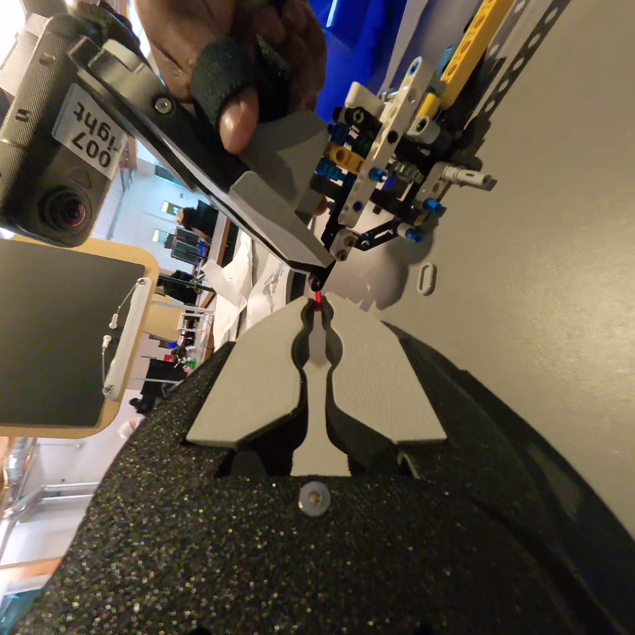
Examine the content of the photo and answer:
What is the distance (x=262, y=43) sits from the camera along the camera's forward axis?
0.11 meters

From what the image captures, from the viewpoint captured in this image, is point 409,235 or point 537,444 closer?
point 537,444

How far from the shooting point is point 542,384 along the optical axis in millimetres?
83

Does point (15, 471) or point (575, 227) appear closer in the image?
point (575, 227)

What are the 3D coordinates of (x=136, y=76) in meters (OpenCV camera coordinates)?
(-0.071, -0.094, 0.105)

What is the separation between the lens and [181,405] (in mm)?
72

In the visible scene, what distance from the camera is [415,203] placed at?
0.14 meters

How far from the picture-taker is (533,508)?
0.05m

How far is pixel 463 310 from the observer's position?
0.11 m

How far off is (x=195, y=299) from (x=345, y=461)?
2.41m

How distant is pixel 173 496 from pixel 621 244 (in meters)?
0.13

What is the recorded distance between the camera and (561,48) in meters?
0.10

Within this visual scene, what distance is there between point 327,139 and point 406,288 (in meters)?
0.08

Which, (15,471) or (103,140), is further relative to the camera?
(15,471)

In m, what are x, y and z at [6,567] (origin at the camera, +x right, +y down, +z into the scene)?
(-4.886, 3.920, 4.185)

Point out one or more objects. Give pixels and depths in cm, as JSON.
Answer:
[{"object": "lego assembly", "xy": [388, 165], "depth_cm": 13.3}, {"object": "tabletop", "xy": [532, 275], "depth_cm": 9.3}]

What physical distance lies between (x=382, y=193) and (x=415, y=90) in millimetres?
41

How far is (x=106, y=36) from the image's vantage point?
0.13 meters
